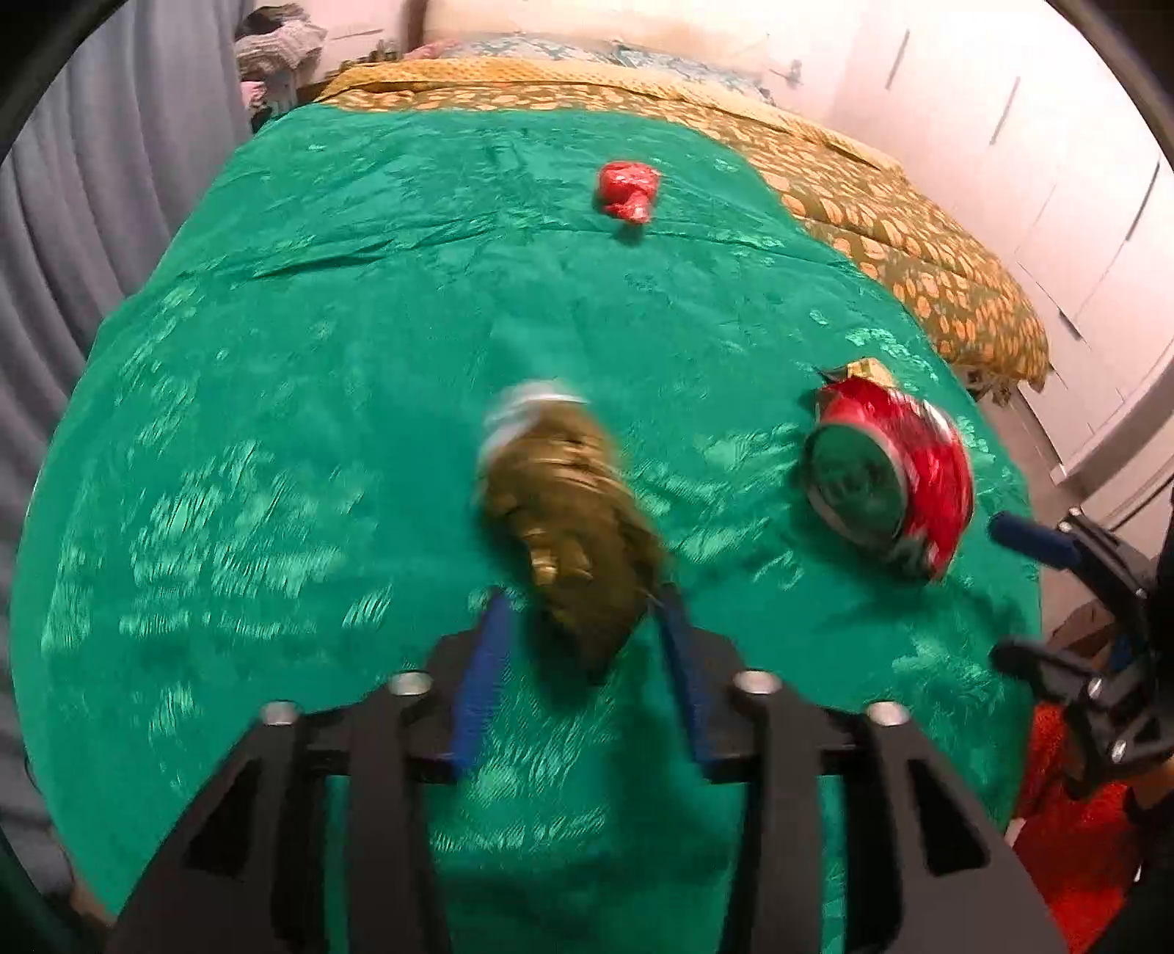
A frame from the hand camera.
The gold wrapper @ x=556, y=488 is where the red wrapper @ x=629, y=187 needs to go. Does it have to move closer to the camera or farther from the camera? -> closer
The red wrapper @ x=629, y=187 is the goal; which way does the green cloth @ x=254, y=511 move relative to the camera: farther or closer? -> farther
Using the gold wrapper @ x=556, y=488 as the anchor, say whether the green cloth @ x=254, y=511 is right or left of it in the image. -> left
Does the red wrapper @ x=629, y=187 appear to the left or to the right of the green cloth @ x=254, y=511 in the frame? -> right
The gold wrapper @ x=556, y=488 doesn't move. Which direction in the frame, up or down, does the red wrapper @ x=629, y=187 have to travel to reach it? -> down
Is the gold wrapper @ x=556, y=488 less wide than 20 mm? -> nope
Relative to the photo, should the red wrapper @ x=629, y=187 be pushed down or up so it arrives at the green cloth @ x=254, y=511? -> down
